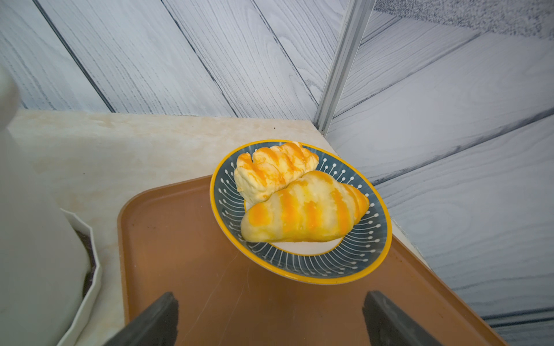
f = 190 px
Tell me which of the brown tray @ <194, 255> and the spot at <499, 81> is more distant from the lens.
The spot at <499, 81>.
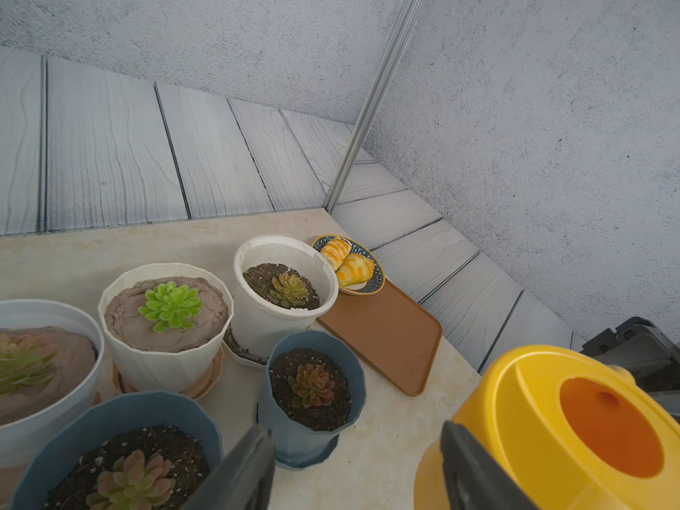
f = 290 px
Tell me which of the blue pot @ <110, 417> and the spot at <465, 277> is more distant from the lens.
The spot at <465, 277>.
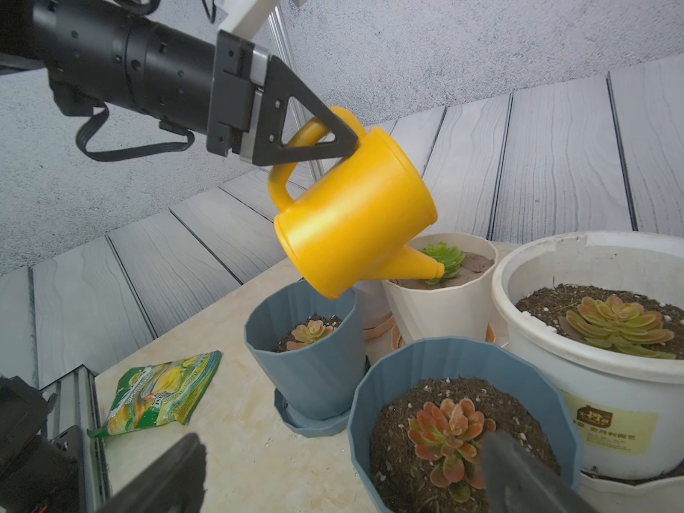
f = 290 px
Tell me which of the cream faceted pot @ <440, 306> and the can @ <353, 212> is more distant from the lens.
The cream faceted pot.
